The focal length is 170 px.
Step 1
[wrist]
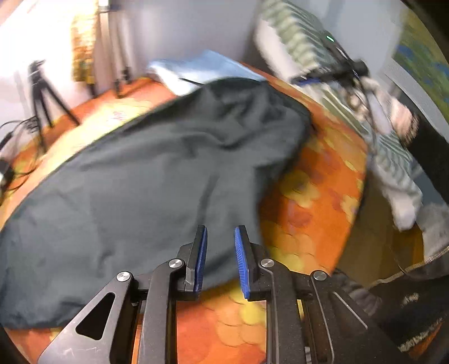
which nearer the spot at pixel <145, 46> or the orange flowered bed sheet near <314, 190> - The orange flowered bed sheet near <314, 190>.
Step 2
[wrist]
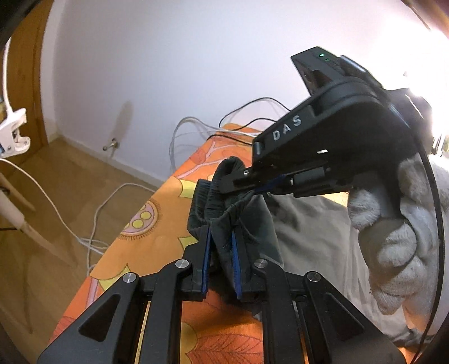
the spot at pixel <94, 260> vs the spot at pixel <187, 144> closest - The spot at pixel <94, 260>.
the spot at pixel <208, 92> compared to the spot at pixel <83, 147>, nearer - The spot at pixel <208, 92>.
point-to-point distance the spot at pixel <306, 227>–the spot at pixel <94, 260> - 53.6 centimeters.
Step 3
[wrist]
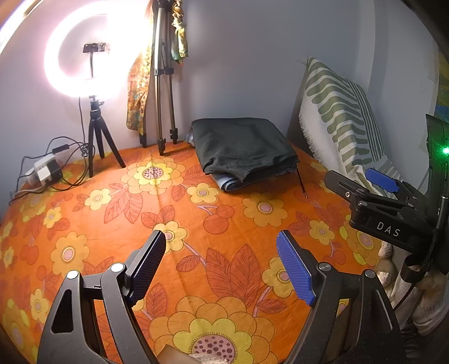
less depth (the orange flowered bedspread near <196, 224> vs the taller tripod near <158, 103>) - The orange flowered bedspread.
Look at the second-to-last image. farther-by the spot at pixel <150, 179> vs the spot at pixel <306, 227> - 51.1 centimeters.
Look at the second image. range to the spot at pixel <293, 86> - 36.2 centimeters.
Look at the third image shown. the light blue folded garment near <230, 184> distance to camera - 36.9 centimeters.
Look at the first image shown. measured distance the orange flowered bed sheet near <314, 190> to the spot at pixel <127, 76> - 52.7 centimeters.
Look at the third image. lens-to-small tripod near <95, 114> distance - 31.6 centimeters.
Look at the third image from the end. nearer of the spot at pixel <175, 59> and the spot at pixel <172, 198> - The spot at pixel <172, 198>.
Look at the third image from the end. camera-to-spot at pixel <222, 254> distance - 16.4 centimeters.
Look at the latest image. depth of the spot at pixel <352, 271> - 22.9 centimeters.
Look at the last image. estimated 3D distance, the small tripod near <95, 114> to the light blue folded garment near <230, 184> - 37.5 centimeters.
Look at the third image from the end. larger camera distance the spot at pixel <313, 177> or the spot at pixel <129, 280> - The spot at pixel <313, 177>.
